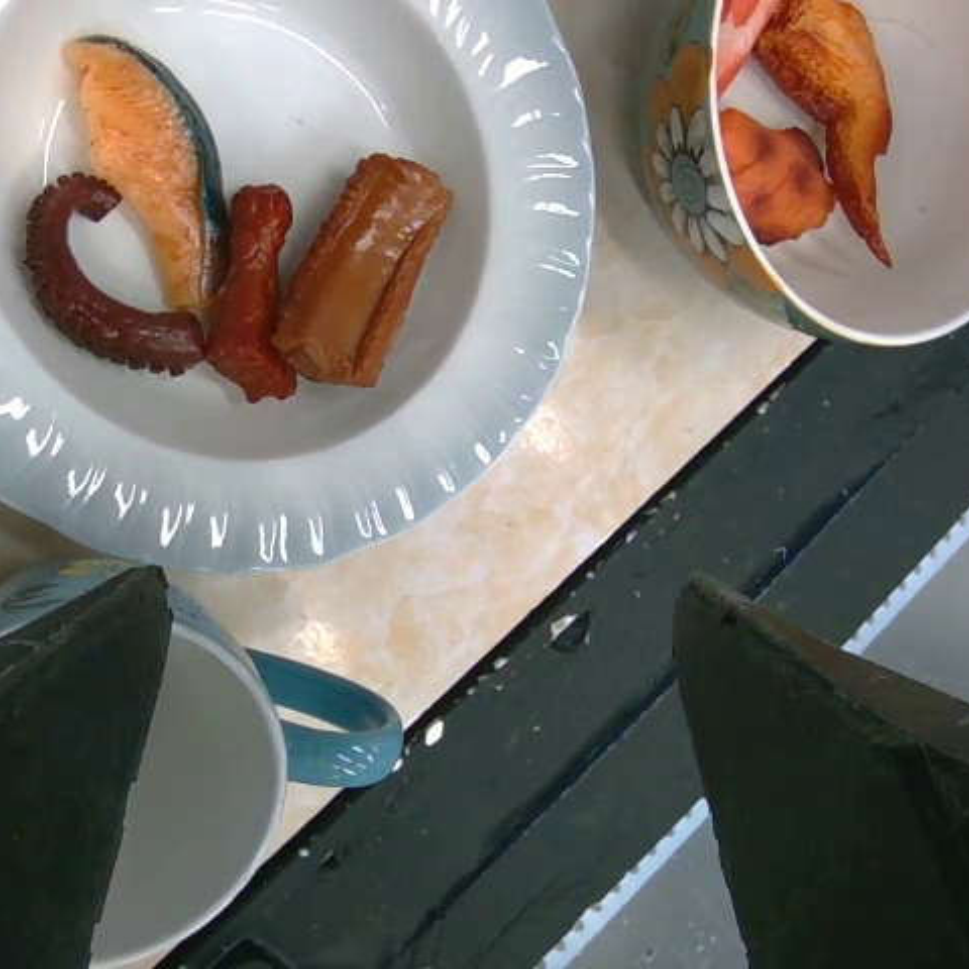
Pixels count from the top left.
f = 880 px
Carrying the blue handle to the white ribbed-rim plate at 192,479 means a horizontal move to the left in the frame.
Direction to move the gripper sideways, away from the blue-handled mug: right.
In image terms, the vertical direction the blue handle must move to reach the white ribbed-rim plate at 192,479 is up.
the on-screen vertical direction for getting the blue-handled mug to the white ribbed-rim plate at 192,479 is up
